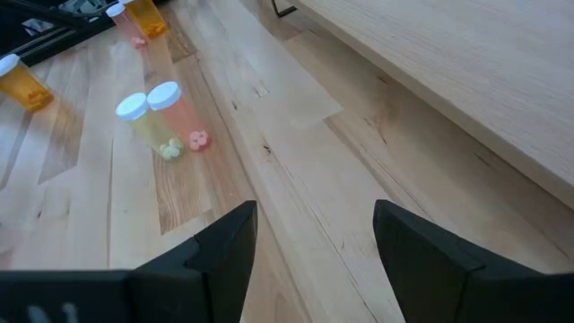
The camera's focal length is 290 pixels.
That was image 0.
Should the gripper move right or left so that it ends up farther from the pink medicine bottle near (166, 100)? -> Right
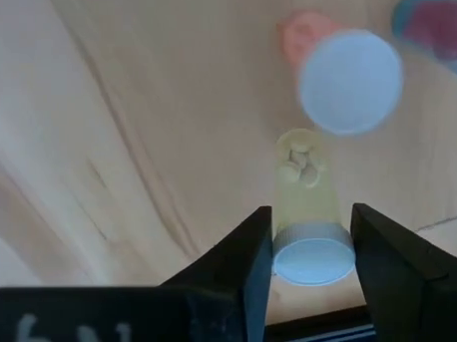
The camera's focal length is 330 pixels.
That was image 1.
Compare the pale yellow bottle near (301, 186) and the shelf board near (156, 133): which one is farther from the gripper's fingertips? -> The shelf board
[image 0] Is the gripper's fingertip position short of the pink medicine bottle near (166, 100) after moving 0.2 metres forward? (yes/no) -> No
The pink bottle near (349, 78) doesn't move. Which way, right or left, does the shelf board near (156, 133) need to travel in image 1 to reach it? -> Right
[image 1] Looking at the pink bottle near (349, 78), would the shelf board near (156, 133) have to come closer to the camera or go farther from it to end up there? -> Closer
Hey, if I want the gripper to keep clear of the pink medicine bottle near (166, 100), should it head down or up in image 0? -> Down
